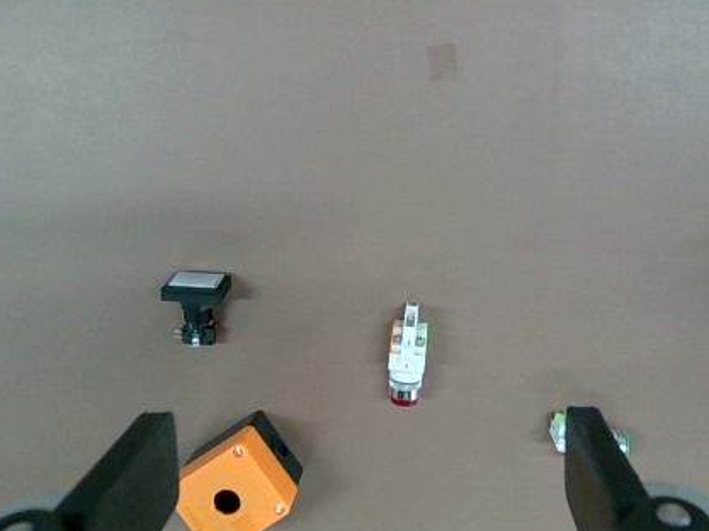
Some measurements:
How far is the button from the end of the gripper fingers? Answer: The separation between the fingertips and the button measures 15.3 inches.
